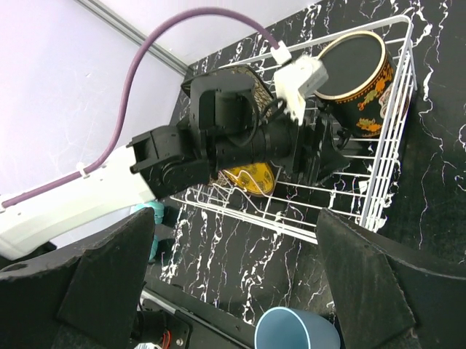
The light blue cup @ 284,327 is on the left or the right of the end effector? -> right
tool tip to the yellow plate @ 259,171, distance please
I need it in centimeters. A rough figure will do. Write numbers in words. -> thirty-six centimetres
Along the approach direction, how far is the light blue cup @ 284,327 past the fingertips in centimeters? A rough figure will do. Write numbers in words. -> one centimetre
